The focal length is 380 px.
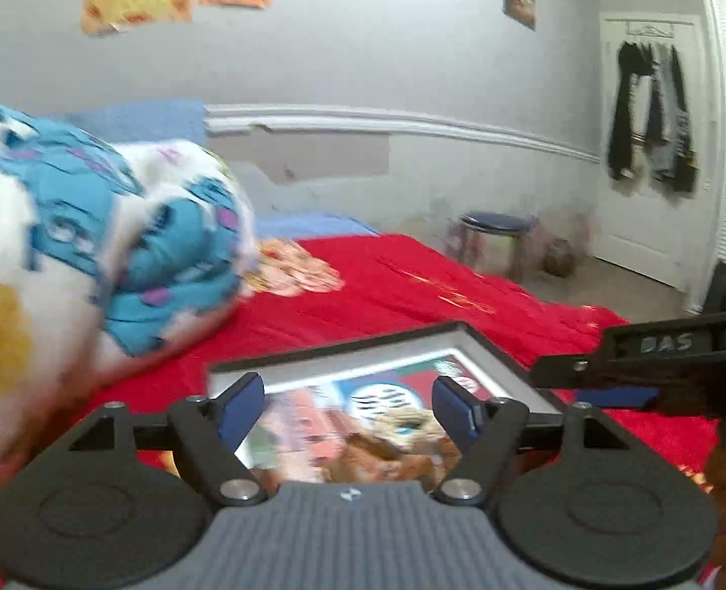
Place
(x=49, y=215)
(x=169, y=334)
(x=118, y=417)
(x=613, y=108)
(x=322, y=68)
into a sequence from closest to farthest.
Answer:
(x=118, y=417), (x=49, y=215), (x=169, y=334), (x=322, y=68), (x=613, y=108)

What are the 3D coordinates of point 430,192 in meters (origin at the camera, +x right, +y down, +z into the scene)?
(0.302, -0.456, 1.631)

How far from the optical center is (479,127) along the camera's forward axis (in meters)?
1.661

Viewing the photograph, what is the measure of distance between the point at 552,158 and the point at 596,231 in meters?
0.970

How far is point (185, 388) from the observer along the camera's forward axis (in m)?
0.383

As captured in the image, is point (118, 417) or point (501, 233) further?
point (501, 233)

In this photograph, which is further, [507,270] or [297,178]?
[507,270]

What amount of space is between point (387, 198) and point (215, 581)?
5.091ft

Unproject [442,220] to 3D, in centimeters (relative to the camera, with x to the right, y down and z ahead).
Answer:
(37.3, -34.7, 172.4)

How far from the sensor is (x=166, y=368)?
0.412 metres

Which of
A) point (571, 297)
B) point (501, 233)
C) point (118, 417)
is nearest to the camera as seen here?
point (118, 417)

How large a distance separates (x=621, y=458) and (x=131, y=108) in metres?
1.294

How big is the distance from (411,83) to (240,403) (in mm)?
1593

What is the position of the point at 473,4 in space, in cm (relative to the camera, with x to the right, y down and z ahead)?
(55.6, -141.7, 138.8)

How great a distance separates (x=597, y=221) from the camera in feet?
8.529

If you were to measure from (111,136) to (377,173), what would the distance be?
39.57 inches

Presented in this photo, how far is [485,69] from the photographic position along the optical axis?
1566 millimetres

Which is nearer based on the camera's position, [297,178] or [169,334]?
[169,334]

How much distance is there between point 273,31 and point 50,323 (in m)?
1.229

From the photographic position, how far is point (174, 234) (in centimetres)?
42.5

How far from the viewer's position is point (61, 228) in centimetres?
26.2

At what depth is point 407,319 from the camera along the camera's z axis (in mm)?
561

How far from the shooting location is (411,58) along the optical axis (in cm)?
134.9
